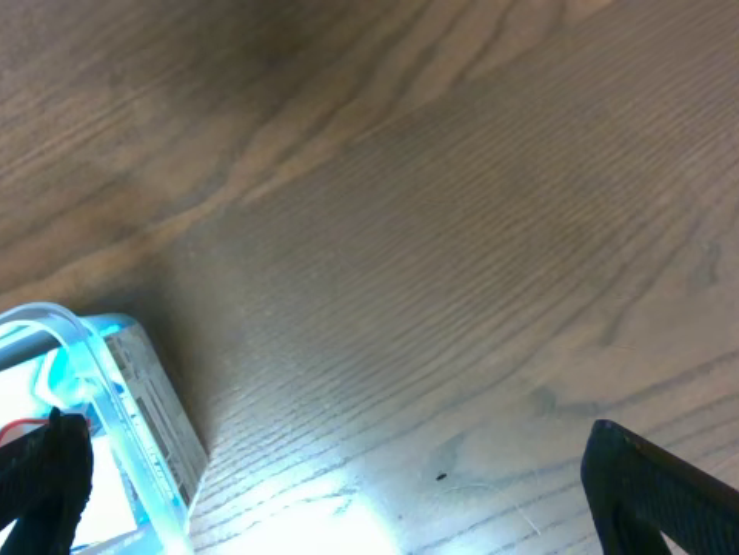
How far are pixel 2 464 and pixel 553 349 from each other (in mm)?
289

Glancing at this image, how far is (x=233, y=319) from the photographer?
28.7 centimetres

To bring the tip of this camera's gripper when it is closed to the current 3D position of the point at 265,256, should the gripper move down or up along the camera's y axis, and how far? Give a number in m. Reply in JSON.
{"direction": "up", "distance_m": 0.047}

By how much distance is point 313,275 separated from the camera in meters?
0.291

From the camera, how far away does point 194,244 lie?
0.932 ft

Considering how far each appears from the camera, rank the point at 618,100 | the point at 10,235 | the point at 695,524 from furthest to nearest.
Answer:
the point at 618,100 > the point at 10,235 > the point at 695,524

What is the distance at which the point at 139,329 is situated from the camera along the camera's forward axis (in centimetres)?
27.2

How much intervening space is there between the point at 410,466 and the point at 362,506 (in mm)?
37

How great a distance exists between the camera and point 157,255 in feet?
0.926

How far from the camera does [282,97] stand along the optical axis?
11.33 inches

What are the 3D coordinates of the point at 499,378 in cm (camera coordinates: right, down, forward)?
(7.7, 6.0, 30.3)

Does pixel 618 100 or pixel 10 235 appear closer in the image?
pixel 10 235

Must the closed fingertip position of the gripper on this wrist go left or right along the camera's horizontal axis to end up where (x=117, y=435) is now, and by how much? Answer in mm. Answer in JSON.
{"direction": "left", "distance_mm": 98}

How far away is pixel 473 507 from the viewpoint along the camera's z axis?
0.996 feet

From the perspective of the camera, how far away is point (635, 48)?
30.8cm

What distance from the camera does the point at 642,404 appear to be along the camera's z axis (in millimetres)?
313

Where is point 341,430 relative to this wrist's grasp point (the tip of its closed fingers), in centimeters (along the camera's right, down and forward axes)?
(-1.0, 5.6, 20.0)

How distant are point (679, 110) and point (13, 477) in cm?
36.4

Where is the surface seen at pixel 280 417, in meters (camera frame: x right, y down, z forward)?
(-0.052, 0.082, 0.291)

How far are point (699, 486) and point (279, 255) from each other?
243 millimetres

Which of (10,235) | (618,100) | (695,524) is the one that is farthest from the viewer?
(618,100)

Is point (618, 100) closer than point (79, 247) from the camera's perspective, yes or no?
No

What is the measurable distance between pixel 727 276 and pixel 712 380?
0.208 ft

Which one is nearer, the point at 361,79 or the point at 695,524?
the point at 695,524

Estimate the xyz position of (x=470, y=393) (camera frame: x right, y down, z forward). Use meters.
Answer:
(0.059, 0.069, 0.302)

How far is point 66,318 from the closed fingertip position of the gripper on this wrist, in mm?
146

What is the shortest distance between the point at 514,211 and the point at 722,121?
139mm
